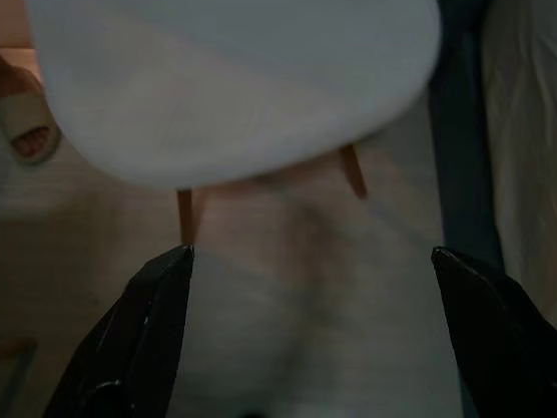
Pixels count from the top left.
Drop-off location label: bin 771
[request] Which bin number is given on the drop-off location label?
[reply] The label gives bin 771.
[request] How far from the spot at pixel (350, 121) is the chair seat seen at (231, 69) in inches?
[reply] 5.4
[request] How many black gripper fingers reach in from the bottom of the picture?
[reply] There are two black gripper fingers.
[request] closest to cam between the spot at pixel (336, 290) and the spot at pixel (522, 187)?
[reply] spot at pixel (522, 187)
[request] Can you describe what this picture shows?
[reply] A dim, blurry view past two black gripper fingers shows a pale, rounded seat-like surface with wooden legs on a light floor, with part of a person's foot in a light sandal at the left.
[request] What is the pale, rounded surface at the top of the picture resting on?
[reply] It is resting on wooden legs.
